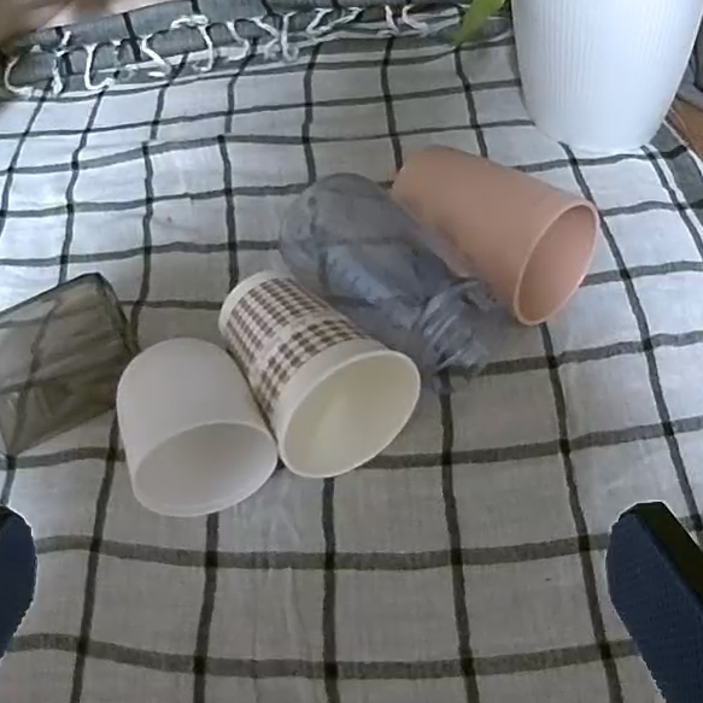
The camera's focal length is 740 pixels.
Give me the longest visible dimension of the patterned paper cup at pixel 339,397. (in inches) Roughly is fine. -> Approx. 4 in.
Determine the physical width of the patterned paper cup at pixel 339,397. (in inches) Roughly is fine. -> Approx. 2 in.
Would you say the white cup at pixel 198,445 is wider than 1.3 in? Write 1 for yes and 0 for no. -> 1
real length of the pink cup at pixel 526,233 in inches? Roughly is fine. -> Approx. 4 in.
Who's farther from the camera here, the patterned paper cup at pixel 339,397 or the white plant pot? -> The white plant pot.
